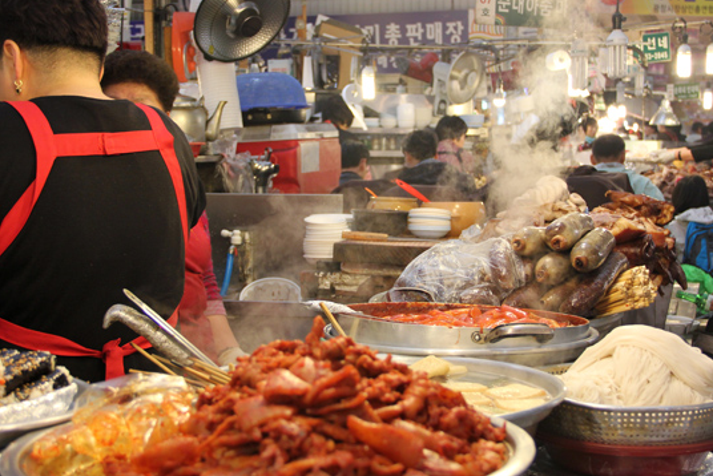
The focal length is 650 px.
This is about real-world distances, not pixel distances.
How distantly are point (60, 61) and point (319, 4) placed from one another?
13502 millimetres

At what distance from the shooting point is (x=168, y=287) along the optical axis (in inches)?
76.2

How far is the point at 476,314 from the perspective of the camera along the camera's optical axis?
221 cm

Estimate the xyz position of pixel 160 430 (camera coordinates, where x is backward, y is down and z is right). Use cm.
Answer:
(-99, 29, -30)

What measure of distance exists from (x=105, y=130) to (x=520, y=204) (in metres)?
2.17

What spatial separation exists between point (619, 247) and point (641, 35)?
33.0 ft

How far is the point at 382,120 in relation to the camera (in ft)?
41.7

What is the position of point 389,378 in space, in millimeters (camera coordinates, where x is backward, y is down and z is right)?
(-1012, 218, 51)

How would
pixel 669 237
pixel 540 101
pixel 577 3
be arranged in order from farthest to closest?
pixel 577 3 > pixel 540 101 > pixel 669 237

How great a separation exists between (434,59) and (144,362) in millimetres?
12622

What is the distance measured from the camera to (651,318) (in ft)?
9.92

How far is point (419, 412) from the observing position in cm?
101

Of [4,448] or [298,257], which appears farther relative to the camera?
[298,257]

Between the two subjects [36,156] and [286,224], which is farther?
[286,224]

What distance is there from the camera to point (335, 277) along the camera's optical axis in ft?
11.2

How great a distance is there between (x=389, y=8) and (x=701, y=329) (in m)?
12.6

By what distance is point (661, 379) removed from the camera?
1.61 m

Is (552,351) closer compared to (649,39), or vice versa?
(552,351)

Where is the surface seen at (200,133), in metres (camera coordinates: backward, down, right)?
(-4.61, -0.74, -1.10)

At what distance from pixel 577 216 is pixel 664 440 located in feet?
4.33

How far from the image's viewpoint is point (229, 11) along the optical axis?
451cm

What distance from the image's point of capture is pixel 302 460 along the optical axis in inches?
33.3

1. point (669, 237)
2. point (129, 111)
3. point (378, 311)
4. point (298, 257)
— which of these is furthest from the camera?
point (298, 257)
